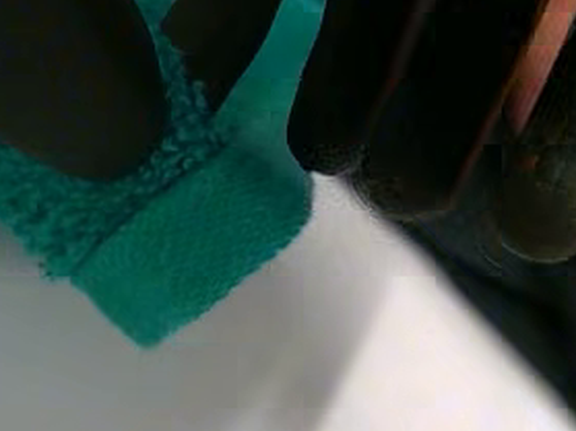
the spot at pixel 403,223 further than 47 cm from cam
No.

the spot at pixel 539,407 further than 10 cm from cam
Yes.

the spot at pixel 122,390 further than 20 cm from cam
No.

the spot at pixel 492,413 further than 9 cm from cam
Yes.

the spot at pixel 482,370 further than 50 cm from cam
No.

